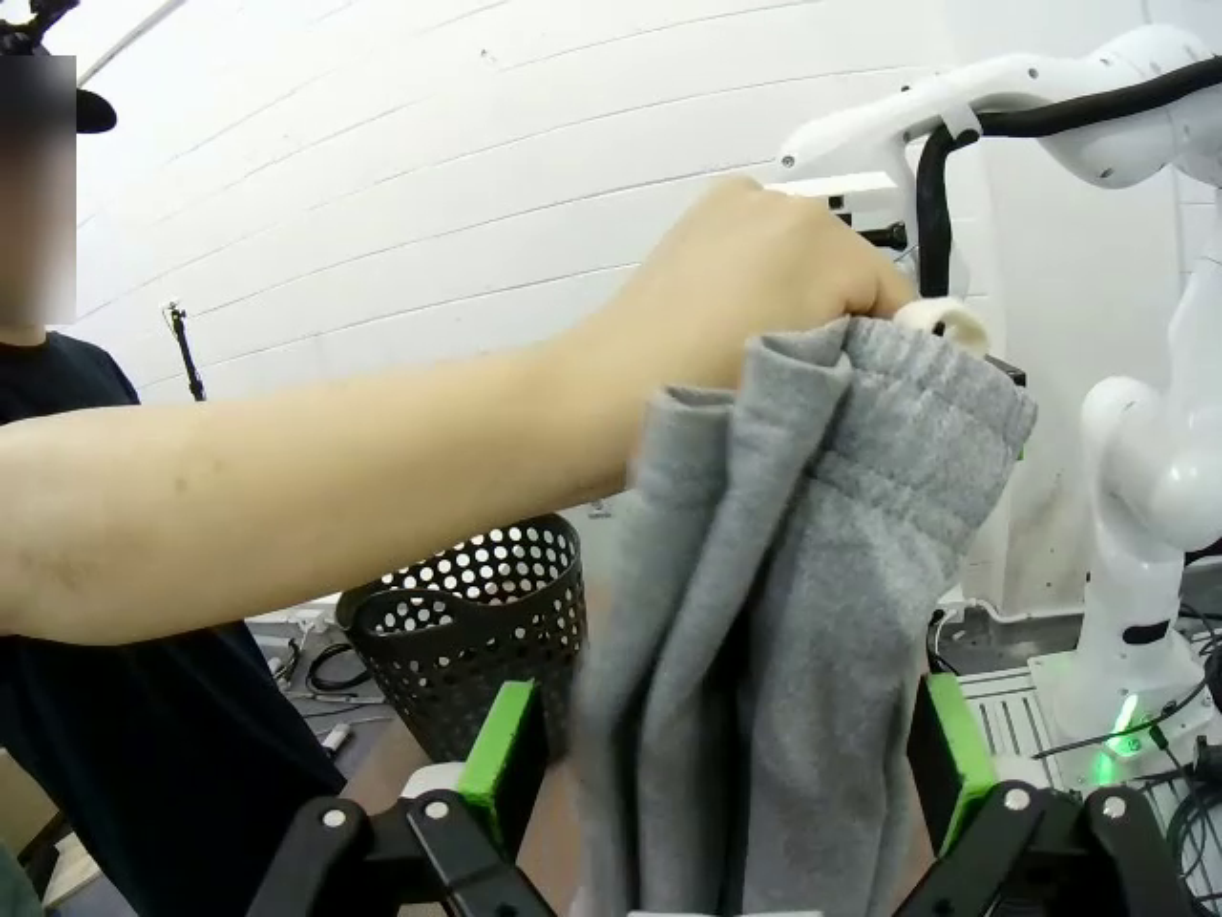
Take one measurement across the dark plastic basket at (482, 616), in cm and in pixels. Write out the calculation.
True size ≈ 19.7 cm
Edge pixels: (389, 701), (584, 617)
Size in pixels = √((584 - 389)² + (701 - 617)²) = 212 px
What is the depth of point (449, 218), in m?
1.801
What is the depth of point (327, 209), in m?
1.854
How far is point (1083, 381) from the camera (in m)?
1.480
